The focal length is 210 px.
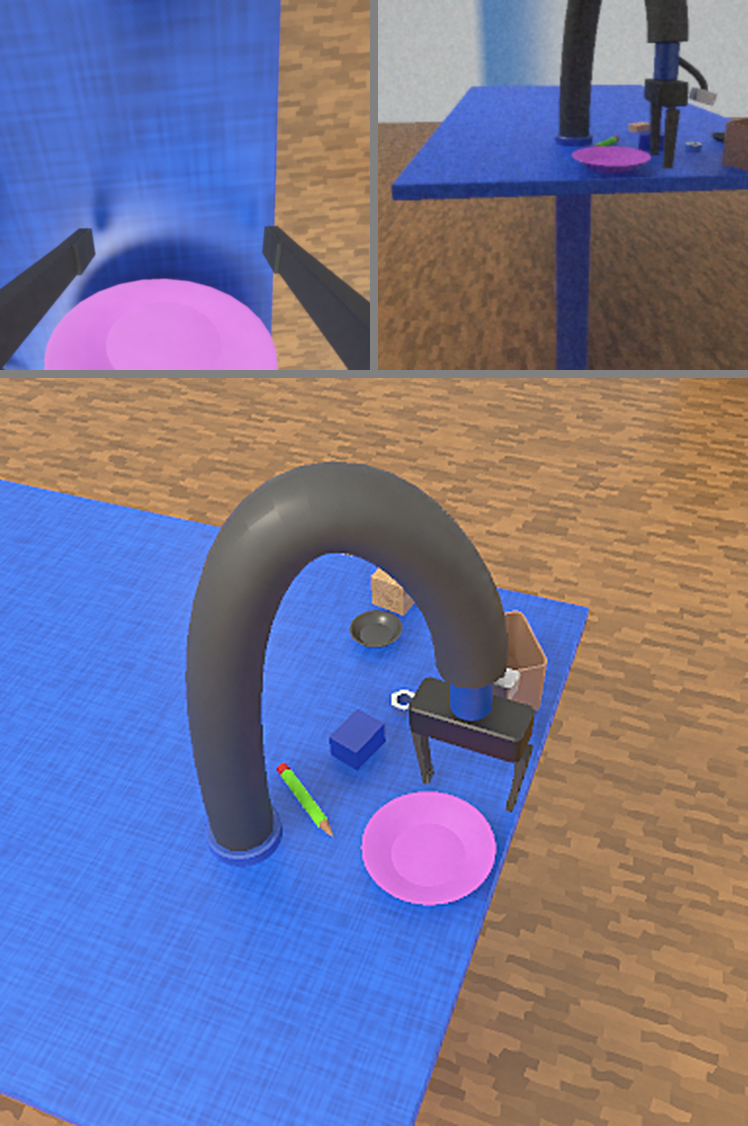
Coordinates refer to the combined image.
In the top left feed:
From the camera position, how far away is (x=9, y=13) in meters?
0.104

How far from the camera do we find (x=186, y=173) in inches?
5.03

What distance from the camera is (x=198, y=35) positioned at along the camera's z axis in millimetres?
109

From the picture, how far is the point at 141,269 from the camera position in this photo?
14.5 cm

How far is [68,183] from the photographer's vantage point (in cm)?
12.7

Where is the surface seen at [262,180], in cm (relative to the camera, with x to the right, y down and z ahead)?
(4.7, -0.3, 13.0)

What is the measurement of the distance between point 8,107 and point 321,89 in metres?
0.952

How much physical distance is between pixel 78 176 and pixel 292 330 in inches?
53.97

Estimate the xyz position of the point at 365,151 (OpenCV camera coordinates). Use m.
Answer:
(0.715, -0.133, 0.856)

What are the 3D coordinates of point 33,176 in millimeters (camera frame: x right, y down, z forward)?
(-90, -5, 126)

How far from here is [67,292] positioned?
0.149m

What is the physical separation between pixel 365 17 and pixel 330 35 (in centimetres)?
12.4

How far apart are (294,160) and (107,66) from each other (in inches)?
34.86

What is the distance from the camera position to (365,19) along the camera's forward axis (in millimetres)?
731

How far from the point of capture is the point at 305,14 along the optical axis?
722mm

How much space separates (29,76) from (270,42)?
0.127m

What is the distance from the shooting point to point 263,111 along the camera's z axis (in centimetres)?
12.0

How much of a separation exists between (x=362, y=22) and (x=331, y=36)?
0.351 ft
